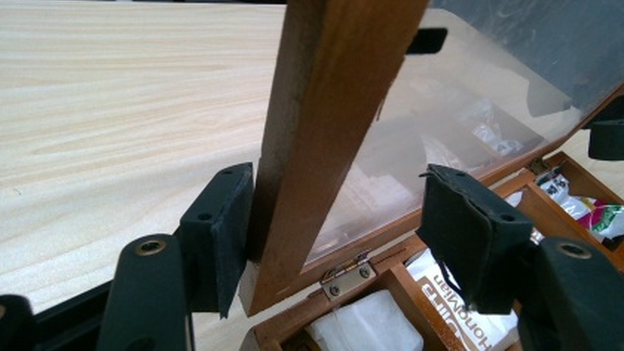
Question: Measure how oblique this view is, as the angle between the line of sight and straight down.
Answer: 43°

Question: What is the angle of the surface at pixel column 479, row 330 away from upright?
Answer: 79°

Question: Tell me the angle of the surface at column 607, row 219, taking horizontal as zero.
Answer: 13°

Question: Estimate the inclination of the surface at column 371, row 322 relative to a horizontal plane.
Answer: 15°

